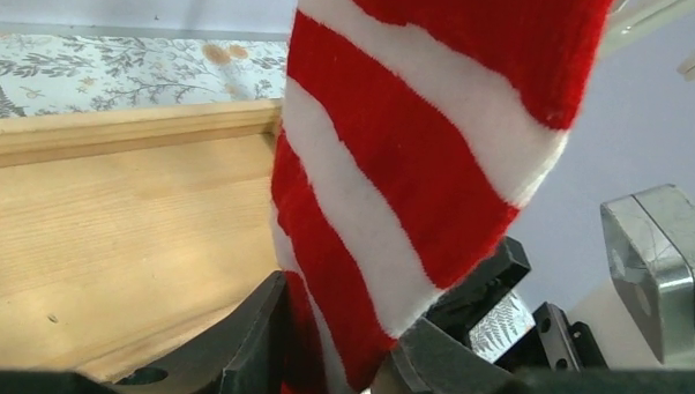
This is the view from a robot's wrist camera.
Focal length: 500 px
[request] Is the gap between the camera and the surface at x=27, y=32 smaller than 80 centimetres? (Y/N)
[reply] Y
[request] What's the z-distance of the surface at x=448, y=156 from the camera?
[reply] 7.7 centimetres
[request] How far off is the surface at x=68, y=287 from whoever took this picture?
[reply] 39.5 centimetres
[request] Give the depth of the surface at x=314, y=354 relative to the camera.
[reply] 11.2 centimetres
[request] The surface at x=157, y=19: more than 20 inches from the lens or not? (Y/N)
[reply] Y
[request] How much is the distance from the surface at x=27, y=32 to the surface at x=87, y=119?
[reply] 17.9 centimetres
